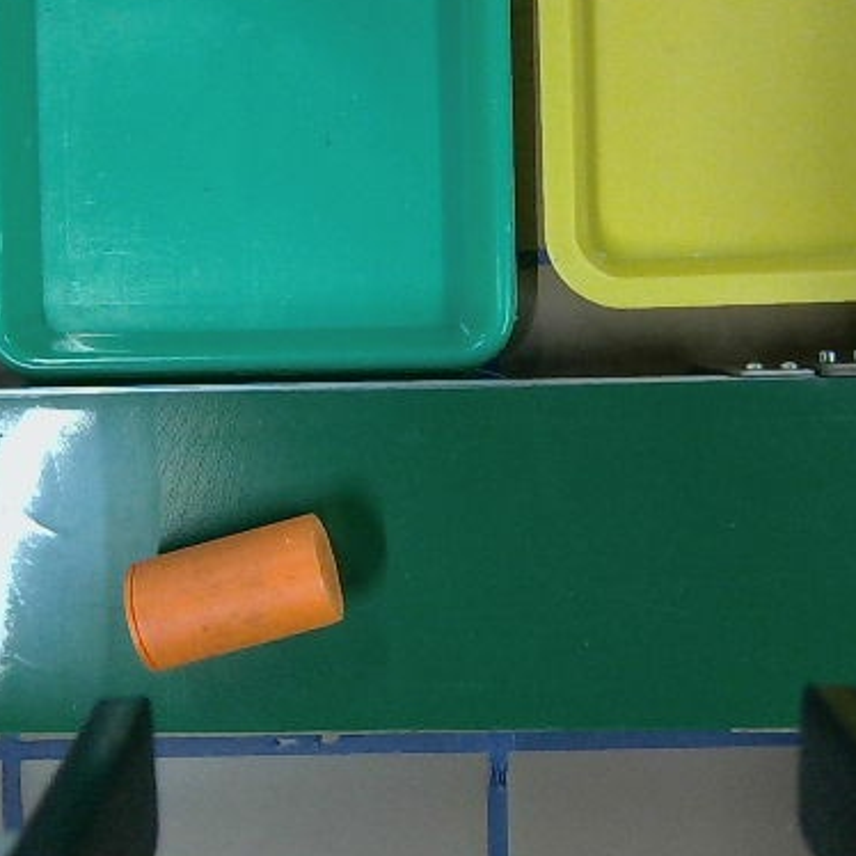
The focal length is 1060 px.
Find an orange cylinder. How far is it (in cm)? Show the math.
Pixel: (262, 584)
Opposite edges: (128, 622), (335, 564)
Apparent span = sqrt((335 - 128)^2 + (622 - 564)^2) = 215 px
Real span: about 8.8 cm
Distance from the camera = focal length * real span / apparent span = 1060 * 8.8 / 215 = 43.4 cm
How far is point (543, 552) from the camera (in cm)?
45.5
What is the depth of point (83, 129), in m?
0.522
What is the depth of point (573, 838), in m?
0.526
